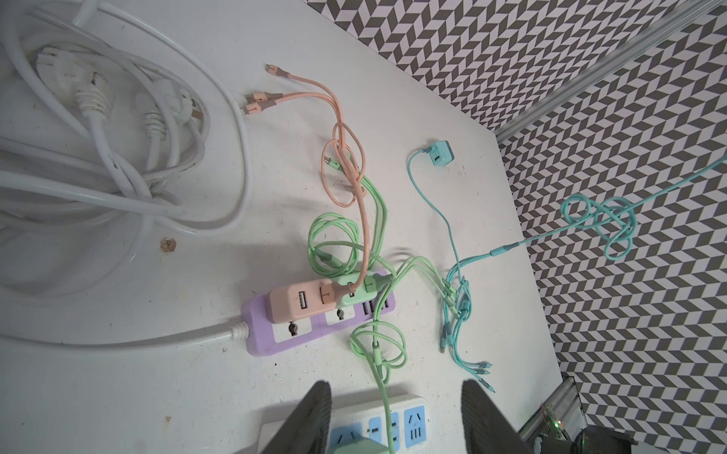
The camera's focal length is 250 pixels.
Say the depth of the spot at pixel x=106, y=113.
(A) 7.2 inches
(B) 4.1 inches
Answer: (A) 7.2 inches
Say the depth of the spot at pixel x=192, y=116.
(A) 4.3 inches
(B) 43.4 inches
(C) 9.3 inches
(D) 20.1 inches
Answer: (C) 9.3 inches
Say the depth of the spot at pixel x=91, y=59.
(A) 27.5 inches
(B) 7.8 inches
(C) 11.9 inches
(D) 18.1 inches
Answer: (B) 7.8 inches
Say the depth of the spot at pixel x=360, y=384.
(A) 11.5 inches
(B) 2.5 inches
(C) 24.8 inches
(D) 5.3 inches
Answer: (A) 11.5 inches
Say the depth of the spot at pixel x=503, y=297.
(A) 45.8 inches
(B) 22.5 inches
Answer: (B) 22.5 inches
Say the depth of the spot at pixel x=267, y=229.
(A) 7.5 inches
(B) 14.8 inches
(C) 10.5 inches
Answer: (C) 10.5 inches
